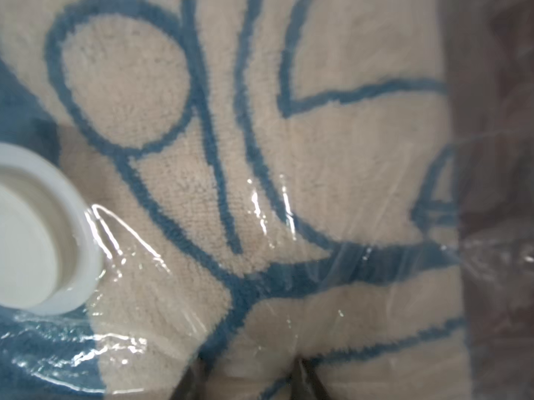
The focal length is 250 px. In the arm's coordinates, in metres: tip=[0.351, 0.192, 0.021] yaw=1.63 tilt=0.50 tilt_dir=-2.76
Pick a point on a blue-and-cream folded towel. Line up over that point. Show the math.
Blue-and-cream folded towel: pixel (325, 155)
Where the gripper would land: (250, 368)
Error right in the image ≈ 0.026 m
Error up in the image ≈ 0.072 m
Image right, in the arm's axes = (cos(yaw), sin(yaw)) = (cos(1.63), sin(1.63)) = (-0.059, 0.998)
Image up, in the arm's axes = (-sin(yaw), cos(yaw)) = (-0.998, -0.059)
Move = error right × image right + error up × image up = 0.026 × (-0.059, 0.998) + 0.072 × (-0.998, -0.059) = (-0.073, 0.022) m
Target = tip + move = (0.351, 0.192) + (-0.073, 0.022) = (0.278, 0.214) m
Length of the move = √((-0.073)² + 0.022²) = 0.076 m
Lined up to begin with (within 0.02 m)? 0.076 ≥ 0.02, so no
